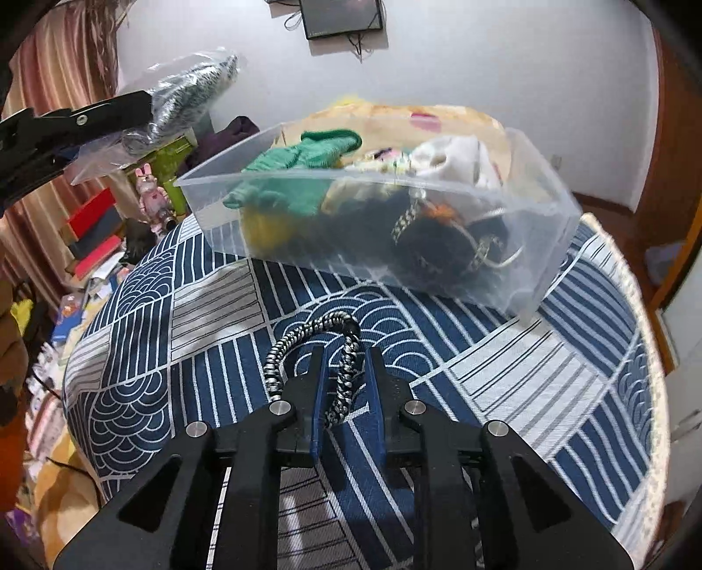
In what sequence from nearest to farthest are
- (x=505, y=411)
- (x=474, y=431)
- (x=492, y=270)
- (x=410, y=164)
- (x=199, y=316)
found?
(x=474, y=431), (x=505, y=411), (x=492, y=270), (x=410, y=164), (x=199, y=316)

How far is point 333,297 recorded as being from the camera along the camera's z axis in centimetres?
16.5

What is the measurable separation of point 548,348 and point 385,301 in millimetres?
101

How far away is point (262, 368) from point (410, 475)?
0.304ft

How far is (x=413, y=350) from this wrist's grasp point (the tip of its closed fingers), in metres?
0.036

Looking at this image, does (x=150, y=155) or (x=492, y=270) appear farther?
(x=150, y=155)

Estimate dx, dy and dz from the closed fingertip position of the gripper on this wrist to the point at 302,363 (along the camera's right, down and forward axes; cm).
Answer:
(-2.2, 0.1, 0.8)

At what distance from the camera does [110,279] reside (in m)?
0.585

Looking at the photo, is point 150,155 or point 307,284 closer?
point 307,284

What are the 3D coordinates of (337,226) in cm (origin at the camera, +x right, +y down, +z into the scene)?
(-0.3, -3.5, 14.4)

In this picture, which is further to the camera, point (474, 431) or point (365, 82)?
point (365, 82)

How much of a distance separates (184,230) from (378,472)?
0.292 m

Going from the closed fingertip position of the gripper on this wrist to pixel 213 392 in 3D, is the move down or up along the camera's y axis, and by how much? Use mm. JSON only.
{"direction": "down", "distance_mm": 20}

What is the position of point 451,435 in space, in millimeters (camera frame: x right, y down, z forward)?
(31, 41, 65)

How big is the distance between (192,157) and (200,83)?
0.946 m

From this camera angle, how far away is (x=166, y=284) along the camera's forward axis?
0.668ft

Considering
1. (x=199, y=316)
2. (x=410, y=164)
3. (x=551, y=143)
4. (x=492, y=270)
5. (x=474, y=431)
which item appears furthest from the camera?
(x=551, y=143)

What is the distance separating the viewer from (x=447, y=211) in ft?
0.357

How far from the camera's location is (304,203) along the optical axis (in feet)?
0.456

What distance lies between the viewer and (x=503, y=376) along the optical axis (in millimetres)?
113

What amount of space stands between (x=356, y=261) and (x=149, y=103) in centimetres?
14.6

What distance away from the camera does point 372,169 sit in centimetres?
14.6

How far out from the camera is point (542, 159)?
0.116m

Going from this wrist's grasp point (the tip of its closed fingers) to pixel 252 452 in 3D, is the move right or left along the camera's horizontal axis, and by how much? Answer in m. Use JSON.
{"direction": "left", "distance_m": 0.024}

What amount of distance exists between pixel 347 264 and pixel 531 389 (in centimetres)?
12.7

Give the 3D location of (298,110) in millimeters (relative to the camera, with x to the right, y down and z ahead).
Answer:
(-260, -1055, 1312)

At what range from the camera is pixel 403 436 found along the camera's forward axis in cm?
6.9
